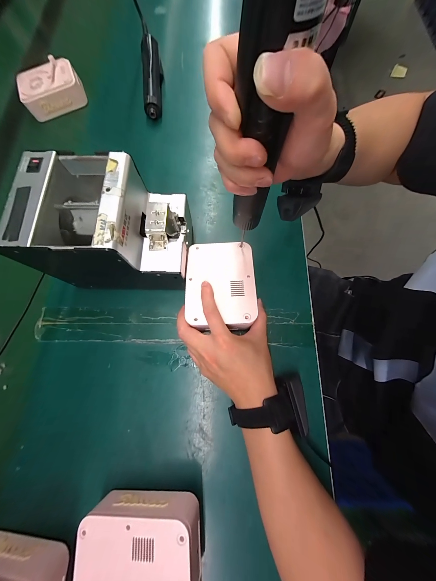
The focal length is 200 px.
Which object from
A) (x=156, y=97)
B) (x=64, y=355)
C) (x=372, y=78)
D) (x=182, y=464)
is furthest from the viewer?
(x=372, y=78)

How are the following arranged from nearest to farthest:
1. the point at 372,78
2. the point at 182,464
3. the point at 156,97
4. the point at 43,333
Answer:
the point at 182,464 < the point at 43,333 < the point at 156,97 < the point at 372,78

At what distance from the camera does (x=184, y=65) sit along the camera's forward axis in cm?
47.7

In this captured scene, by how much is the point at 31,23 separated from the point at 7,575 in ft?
4.80

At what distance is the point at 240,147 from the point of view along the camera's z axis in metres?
0.14

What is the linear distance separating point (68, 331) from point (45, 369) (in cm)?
9.0

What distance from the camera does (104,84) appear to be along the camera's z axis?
2.923ft

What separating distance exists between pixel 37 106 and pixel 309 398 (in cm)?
78.8

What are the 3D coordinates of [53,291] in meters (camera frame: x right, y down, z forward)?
(-0.277, 0.002, 0.342)

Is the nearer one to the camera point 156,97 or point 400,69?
point 156,97

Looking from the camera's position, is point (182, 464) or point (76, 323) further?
point (76, 323)

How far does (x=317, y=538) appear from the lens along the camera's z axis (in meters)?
0.19

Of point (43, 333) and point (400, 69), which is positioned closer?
point (43, 333)

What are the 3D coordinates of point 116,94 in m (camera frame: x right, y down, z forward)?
(-0.460, -0.888, 0.919)

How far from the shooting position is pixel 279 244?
1.302ft

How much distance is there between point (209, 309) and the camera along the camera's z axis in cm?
25.2

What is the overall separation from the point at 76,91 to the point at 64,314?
49.7cm

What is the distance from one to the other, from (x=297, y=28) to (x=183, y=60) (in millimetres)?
592

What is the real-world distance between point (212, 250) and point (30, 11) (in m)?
1.23

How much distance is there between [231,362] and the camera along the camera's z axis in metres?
0.24

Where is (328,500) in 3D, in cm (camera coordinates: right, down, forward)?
(12.0, 22.9, 22.2)

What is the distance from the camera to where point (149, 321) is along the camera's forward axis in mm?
328

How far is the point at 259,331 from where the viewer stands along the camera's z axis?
269 millimetres
